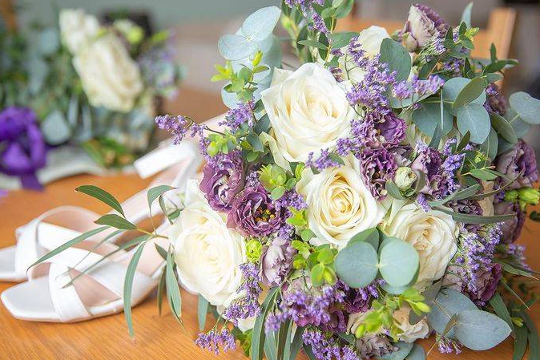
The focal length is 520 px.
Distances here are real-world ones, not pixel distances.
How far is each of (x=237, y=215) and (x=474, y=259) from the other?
229 millimetres

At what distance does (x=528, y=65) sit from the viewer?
134 inches

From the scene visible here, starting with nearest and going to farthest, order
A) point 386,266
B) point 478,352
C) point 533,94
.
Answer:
point 386,266 < point 478,352 < point 533,94

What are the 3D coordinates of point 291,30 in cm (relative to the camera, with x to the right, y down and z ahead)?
(3, -18, 65)

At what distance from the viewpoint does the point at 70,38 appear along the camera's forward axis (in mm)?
1108

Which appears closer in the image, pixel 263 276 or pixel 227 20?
pixel 263 276

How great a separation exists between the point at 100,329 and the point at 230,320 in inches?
7.8

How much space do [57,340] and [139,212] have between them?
8.3 inches

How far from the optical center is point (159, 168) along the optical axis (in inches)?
31.6

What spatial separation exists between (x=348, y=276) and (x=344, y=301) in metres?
0.05

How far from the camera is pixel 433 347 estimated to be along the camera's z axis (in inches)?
22.3

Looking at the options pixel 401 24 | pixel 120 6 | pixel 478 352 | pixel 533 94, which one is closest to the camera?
pixel 478 352

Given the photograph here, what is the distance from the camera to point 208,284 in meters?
0.54

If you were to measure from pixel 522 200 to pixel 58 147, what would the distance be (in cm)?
99

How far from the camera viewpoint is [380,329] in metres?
0.51

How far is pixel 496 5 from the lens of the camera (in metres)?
4.35

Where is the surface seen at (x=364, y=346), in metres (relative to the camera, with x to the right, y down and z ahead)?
(0.10, 0.17, 0.53)

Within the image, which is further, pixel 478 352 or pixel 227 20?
pixel 227 20

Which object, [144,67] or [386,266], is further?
[144,67]

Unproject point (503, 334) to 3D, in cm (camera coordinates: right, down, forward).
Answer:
(22, 14, 48)

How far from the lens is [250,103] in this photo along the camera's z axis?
0.52 m

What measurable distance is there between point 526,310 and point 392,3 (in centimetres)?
354

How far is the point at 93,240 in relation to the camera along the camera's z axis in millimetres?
711
